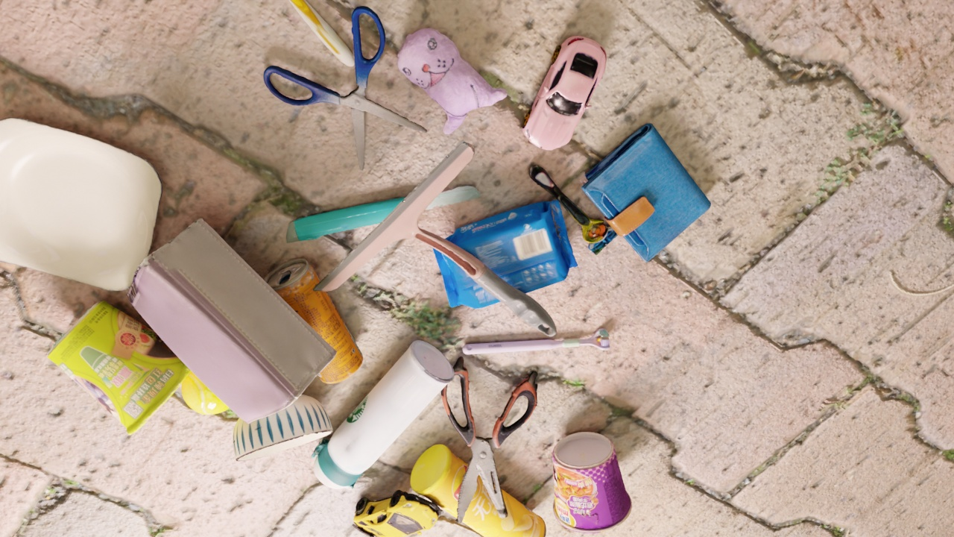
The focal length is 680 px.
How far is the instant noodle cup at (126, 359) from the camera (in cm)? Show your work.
Opposite edges: (78, 319), (166, 401)
Real size parallel to the image plane ≈ 13.3 cm
Apparent size = √((166 − 78)² + (401 − 319)²) = 120 px
Distance = focal length × real size / apparent size = 680 × 13.3 / 120 = 75.4 cm
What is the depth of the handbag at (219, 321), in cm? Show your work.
Opposite edges: (153, 252), (298, 396)
Real size parallel to the image plane ≈ 21.6 cm
Apparent size = √((298 − 153)² + (396 − 252)²) = 204 px
Distance = focal length × real size / apparent size = 680 × 21.6 / 204 = 72.0 cm
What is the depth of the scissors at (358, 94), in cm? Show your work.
Opposite edges: (351, 18), (426, 131)
Real size parallel to the image plane ≈ 13.6 cm
Apparent size = √((426 − 351)² + (131 − 18)²) = 136 px
Distance = focal length × real size / apparent size = 680 × 13.6 / 136 = 68.0 cm
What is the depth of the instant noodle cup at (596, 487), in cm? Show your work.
Opposite edges: (591, 432), (591, 531)
Real size parallel to the image plane ≈ 13.6 cm
Apparent size = 531 − 432 = 99 px
Distance = focal length × real size / apparent size = 680 × 13.6 / 99 = 93.4 cm
